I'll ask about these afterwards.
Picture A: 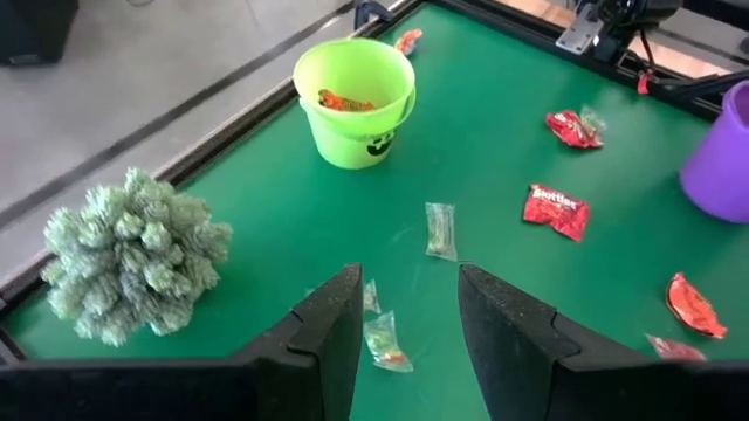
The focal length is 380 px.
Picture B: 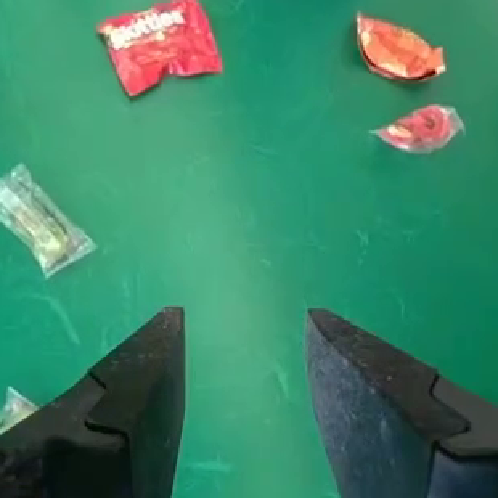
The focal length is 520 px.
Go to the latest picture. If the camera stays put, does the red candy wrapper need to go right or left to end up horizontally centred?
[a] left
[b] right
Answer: b
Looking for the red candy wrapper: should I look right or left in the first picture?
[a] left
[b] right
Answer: b
